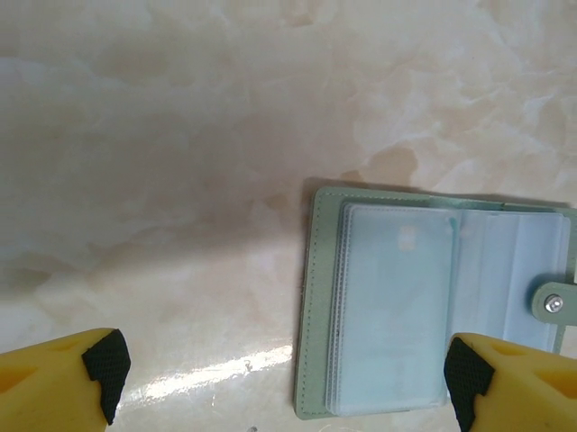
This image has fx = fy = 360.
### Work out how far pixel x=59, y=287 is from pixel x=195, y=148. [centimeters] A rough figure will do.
7 centimeters

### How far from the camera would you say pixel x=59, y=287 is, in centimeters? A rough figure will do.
13 centimeters

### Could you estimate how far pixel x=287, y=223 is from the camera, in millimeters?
153 millimeters

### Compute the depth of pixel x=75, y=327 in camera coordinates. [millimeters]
133 millimeters

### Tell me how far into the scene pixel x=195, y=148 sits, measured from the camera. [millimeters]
140 millimeters

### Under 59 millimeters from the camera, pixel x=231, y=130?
no

